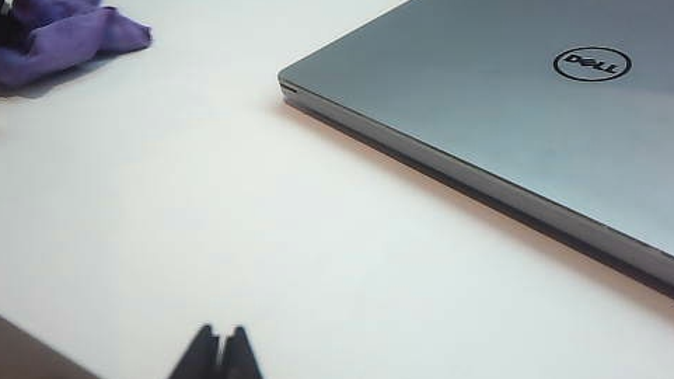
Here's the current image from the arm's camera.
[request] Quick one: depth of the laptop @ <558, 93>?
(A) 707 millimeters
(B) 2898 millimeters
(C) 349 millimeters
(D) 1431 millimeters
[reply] (C)
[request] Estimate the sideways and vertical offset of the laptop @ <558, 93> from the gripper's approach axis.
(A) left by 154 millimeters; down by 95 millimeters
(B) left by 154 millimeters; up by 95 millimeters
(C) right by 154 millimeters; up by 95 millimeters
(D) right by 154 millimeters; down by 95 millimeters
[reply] (D)
